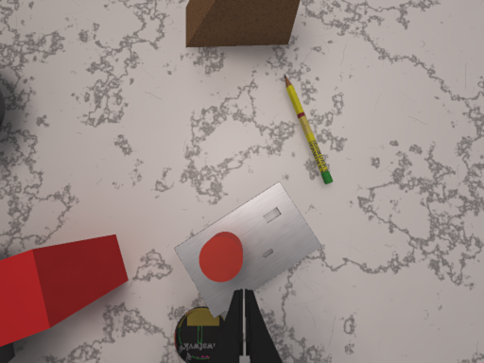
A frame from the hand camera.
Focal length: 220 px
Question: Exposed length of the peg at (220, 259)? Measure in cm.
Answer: 4

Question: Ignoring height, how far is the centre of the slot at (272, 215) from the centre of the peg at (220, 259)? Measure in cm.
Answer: 5

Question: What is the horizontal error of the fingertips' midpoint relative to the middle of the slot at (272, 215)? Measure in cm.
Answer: 5

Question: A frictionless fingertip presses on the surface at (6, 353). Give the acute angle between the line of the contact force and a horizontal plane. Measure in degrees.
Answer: 29

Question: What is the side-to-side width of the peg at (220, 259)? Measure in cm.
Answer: 3

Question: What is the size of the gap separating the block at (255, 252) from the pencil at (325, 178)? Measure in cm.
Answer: 5

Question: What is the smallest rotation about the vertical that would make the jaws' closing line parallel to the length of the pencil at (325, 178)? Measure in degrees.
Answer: 71

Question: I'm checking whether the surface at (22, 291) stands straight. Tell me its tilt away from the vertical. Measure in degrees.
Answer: 90

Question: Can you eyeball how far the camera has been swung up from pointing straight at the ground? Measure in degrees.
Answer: 8

